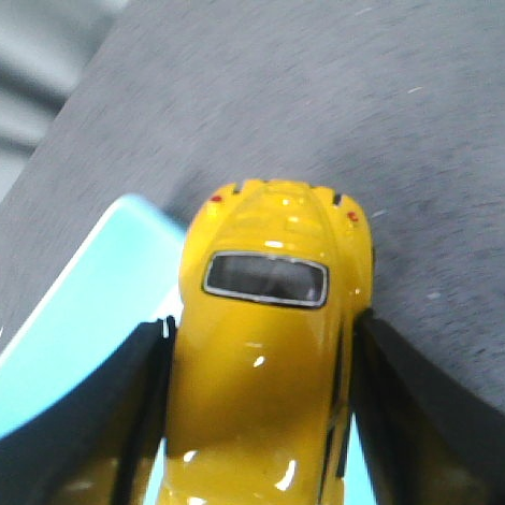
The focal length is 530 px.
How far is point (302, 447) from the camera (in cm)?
10.4
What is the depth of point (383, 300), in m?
0.329
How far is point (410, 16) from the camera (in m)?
0.356
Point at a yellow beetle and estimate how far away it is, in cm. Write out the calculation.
Pixel: (277, 260)
Edge pixels: (177, 343), (349, 360)
Span in the image = √((349 - 177)² + (360 - 343)²) = 173 px
Physical span ≈ 3.8 cm
Distance = focal length × physical span / span in the image = 530 × 3.8 / 173 = 11.6 cm
